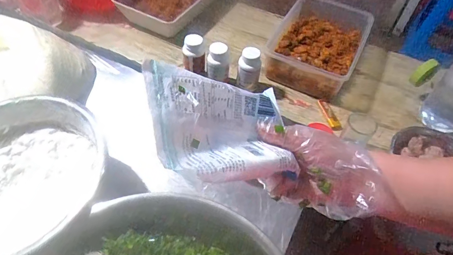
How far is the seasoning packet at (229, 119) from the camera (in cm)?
31.8
